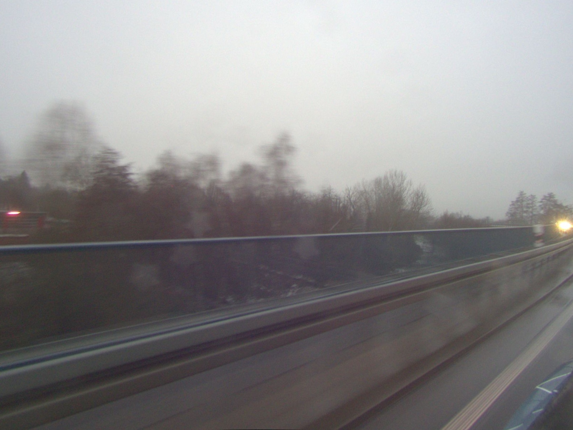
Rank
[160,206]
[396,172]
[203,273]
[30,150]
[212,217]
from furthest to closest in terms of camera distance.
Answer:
1. [396,172]
2. [203,273]
3. [160,206]
4. [212,217]
5. [30,150]

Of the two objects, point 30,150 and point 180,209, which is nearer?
point 30,150

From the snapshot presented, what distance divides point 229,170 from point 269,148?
8.81 metres

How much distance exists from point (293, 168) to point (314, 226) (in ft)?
14.1

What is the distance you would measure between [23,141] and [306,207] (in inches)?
712

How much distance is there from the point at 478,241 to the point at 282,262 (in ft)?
54.0

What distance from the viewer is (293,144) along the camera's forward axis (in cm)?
2526

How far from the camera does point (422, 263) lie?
285 inches

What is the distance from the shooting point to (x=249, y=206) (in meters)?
24.0

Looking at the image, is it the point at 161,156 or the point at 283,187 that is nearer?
the point at 283,187

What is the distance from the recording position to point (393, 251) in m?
6.46

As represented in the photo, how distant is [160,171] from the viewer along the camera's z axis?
3332cm

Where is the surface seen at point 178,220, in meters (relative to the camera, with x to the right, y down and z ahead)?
(-9.40, 0.43, 30.24)

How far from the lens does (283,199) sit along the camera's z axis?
82.1ft

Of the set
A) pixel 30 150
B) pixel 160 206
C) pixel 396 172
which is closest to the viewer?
pixel 30 150

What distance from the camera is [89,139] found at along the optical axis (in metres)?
23.0

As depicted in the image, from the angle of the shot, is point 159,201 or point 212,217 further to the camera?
point 159,201

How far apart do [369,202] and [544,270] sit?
62260 millimetres

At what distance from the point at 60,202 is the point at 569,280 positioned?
926 inches

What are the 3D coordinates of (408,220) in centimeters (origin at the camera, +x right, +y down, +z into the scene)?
(2250, 107, 6760)

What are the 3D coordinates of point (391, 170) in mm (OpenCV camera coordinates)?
(20375, -8313, 70891)

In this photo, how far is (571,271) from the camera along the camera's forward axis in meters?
9.99

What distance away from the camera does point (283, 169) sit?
23908 millimetres
